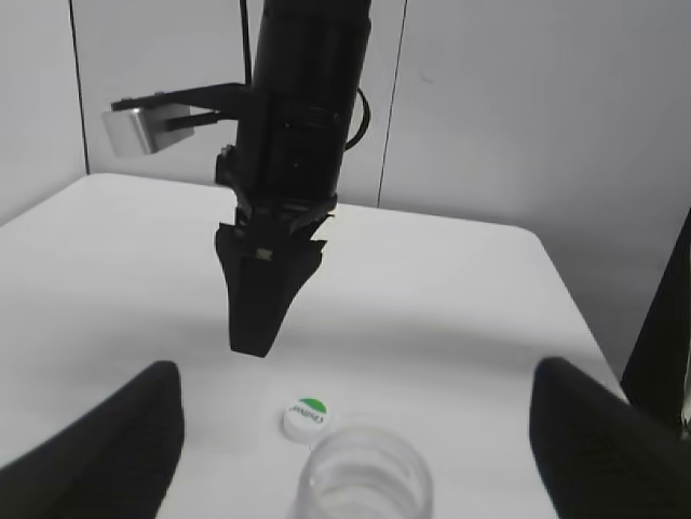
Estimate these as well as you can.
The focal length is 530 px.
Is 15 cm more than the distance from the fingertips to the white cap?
no
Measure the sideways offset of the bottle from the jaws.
0.7 cm to the right
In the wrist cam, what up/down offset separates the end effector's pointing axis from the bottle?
17.5 cm down
